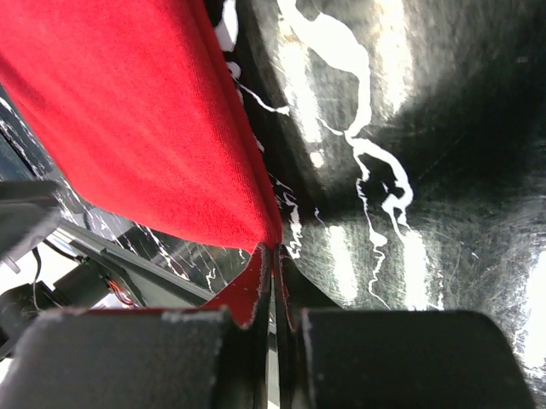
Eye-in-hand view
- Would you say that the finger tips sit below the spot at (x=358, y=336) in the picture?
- No.
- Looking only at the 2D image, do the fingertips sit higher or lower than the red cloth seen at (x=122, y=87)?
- Lower.
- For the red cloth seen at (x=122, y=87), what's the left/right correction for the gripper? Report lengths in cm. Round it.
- 7 cm left.
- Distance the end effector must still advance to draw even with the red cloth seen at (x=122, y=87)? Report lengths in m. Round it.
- 0.06 m.
